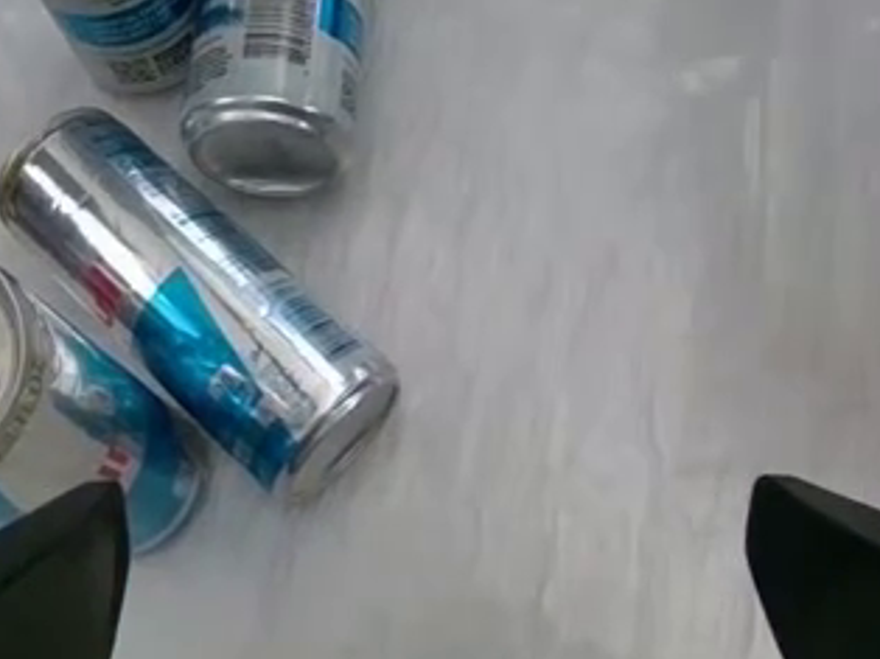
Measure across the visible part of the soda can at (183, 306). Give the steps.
True span ≈ 4.7 cm
Opposite edges: (139, 354), (248, 237)
Span in the image = sqrt((248 - 139)^2 + (354 - 237)^2) = 160 px
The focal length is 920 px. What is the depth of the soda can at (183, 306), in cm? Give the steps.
Depth = focal length * true span / span in the image = 920 * 4.7 / 160 = 27.0 cm
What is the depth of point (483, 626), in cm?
27.8
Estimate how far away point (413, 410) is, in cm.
29.8
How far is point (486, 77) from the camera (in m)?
0.329
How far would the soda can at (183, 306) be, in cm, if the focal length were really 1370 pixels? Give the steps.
Depth = focal length * true span / span in the image = 1370 * 4.7 / 160 = 40.2 cm
